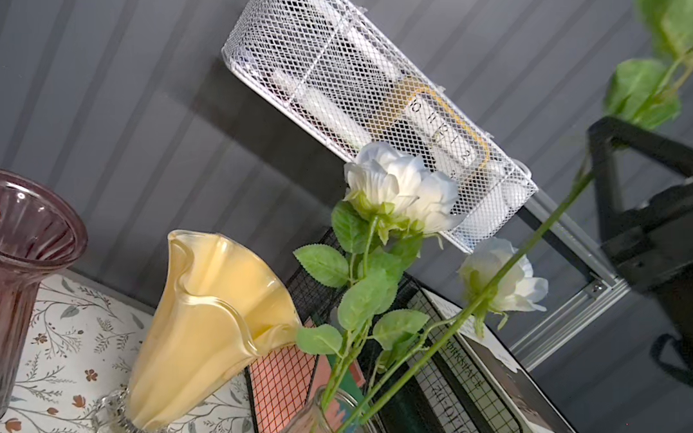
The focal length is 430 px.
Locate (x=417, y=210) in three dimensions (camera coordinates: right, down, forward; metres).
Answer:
(0.056, -0.002, 0.404)

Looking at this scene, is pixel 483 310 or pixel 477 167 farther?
pixel 477 167

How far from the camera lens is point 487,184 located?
0.599 metres

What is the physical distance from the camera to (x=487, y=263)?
0.480m

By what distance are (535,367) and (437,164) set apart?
1.650 ft

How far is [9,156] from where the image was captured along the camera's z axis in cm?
47.7

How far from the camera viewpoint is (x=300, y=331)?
36.6 cm

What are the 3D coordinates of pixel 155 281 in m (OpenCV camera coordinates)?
(-0.296, 0.094, 0.621)

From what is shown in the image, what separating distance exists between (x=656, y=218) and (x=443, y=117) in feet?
1.027

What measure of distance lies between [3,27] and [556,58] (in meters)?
0.661

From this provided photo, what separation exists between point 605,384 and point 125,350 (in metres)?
0.763

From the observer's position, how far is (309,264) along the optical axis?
1.305ft

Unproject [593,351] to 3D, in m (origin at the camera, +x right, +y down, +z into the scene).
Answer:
(0.405, 0.224, 0.843)

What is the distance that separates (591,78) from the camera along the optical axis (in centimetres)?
67.6

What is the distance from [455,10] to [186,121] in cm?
34.0

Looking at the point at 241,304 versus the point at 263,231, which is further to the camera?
the point at 263,231

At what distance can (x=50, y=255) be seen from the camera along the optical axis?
28.0cm

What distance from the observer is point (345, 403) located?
42.9 centimetres

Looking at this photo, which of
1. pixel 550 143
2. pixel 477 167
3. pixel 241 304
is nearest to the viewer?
pixel 241 304

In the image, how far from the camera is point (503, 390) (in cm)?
61.2

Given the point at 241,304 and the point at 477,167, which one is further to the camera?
the point at 477,167

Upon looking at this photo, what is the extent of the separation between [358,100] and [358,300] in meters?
0.231

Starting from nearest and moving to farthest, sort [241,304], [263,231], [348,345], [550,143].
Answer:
1. [348,345]
2. [241,304]
3. [263,231]
4. [550,143]
